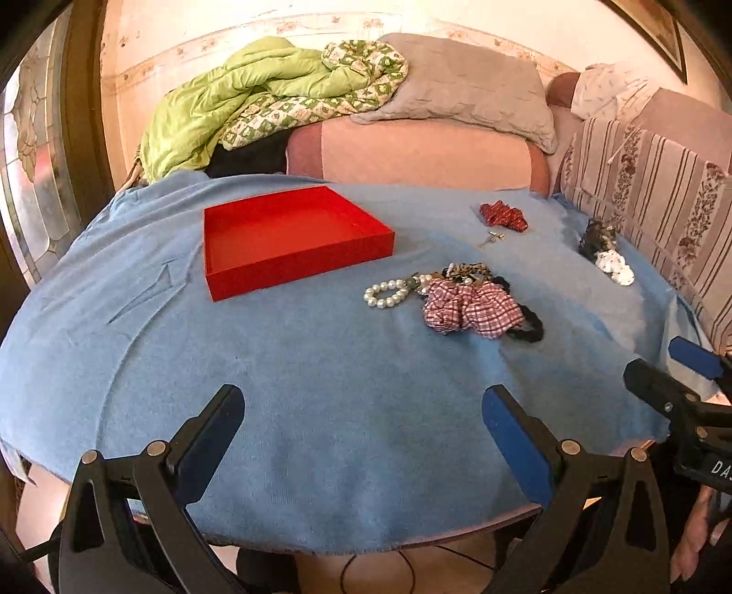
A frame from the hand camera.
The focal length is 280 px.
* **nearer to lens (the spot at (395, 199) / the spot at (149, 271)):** The spot at (149, 271)
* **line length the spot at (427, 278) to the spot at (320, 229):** 200 mm
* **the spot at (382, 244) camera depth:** 353 mm
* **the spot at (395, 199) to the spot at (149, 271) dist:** 477 mm
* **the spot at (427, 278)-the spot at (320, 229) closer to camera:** The spot at (427, 278)
